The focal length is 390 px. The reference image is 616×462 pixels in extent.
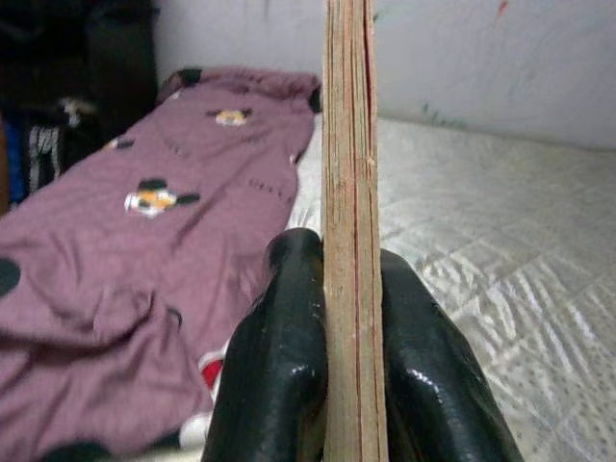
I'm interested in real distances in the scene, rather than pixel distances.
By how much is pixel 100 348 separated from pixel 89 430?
2.88 inches

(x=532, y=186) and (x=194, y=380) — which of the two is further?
(x=532, y=186)

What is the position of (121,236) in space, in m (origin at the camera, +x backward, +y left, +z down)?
(-0.636, 0.307, 0.010)

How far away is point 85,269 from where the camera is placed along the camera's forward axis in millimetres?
567

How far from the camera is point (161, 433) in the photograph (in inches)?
15.14

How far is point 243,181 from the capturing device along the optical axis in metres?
0.819

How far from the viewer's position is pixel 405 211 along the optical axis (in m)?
0.838

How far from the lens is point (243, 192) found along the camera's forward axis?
0.782 metres

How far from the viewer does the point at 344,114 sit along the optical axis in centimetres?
8.3

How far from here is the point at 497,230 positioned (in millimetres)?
813

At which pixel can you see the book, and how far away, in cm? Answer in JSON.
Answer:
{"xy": [351, 192], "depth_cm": 7.4}

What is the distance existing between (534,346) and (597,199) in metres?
0.660

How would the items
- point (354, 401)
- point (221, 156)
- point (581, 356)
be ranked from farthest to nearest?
point (221, 156) > point (581, 356) > point (354, 401)

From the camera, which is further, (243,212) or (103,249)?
(243,212)

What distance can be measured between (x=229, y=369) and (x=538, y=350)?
2.003ft

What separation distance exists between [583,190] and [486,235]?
1.543 feet

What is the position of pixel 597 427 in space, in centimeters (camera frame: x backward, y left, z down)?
(-45.8, -33.8, 23.3)

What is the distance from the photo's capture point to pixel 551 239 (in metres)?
0.808
